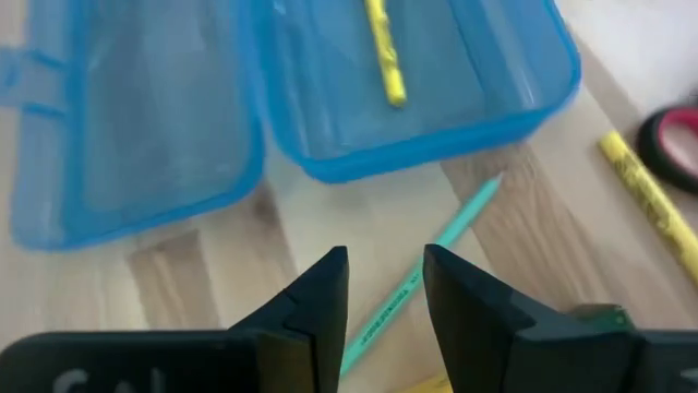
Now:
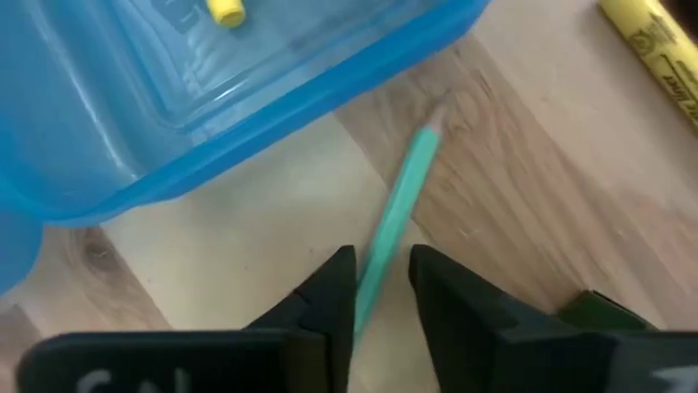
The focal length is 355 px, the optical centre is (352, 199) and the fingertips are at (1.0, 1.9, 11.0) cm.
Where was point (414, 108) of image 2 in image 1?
[487, 171]
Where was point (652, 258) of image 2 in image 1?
[624, 294]
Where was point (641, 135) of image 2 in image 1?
[620, 217]
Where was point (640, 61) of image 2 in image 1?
[619, 177]
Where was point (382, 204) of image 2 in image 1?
[451, 217]
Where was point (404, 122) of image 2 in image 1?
[479, 177]
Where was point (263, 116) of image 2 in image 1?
[392, 149]
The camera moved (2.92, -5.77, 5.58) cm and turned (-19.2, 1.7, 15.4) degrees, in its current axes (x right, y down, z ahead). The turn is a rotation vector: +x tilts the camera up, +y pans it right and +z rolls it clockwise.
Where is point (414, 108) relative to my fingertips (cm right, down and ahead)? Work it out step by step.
Match in image 1: (487, 171)
Lens distortion: small
Corrected for the turn = (487, 171) rotated by (19.2, -1.7, -15.4) degrees = (458, 7)
Shift in y = 7 − 108 = -101 px
Pixels from centre = 7 − 199 = -192 px
Depth = (focal length × move down − pixels from centre × move ahead) ÷ shift = (355 × (-5.77) − (-192) × 5.58) ÷ (-101) = (-2048.35 − (-1071.36)) ÷ (-101) = -976.99 ÷ (-101) = 9.7 cm
Right of the camera = (x − centre x) × depth ÷ focal length = (414 − 352) × 9.7 ÷ 355 = 1.7 cm
Down from the camera = (y − centre y) × depth ÷ focal length = (108 − 199) × 9.7 ÷ 355 = -2.5 cm
Offset = (right, down, depth) − fingertips = (1.7, -2.5, 9.7) − (1.0, 1.9, 11.0) = (0.7, -4.4, -1.3) cm
Is that point where the fingertips would close? no
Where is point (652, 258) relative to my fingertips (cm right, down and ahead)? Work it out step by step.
Match in image 1: (624, 294)
Lens distortion: small
Corrected for the turn = (624, 294) rotated by (19.2, -1.7, -15.4) degrees = (607, 101)
Shift in y = 101 − 258 = -157 px
Pixels from centre = 101 − 199 = -98 px
Depth = (focal length × move down − pixels from centre × move ahead) ÷ shift = (355 × (-5.77) − (-98) × 5.58) ÷ (-157) = (-2048.35 − (-546.84)) ÷ (-157) = -1501.51 ÷ (-157) = 9.6 cm
Right of the camera = (x − centre x) × depth ÷ focal length = (652 − 352) × 9.6 ÷ 355 = 8.1 cm
Down from the camera = (y − centre y) × depth ÷ focal length = (258 − 199) × 9.6 ÷ 355 = 1.6 cm
Offset = (right, down, depth) − fingertips = (8.1, 1.6, 9.6) − (1.0, 1.9, 11.0) = (7.1, -0.3, -1.4) cm
Is that point where the fingertips would close? no
